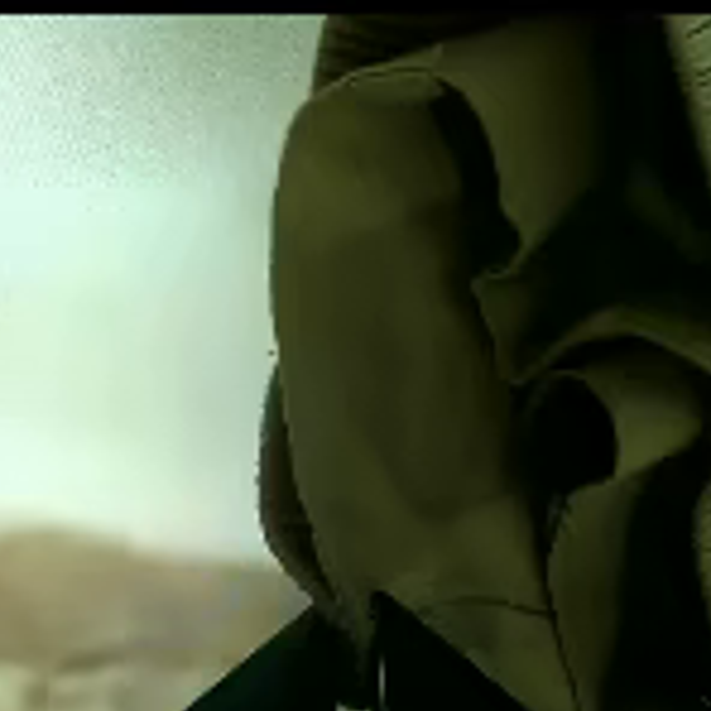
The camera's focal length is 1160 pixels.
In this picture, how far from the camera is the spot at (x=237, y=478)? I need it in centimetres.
16.6 cm
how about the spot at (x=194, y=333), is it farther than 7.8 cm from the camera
yes
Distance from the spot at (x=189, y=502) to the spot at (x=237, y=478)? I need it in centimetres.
0.8 cm
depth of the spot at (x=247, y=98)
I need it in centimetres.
16.4 cm
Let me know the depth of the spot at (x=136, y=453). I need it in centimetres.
15.8 cm
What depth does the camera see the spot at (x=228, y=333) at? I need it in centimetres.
16.5 cm
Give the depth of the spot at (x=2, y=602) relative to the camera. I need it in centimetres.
14.8 cm
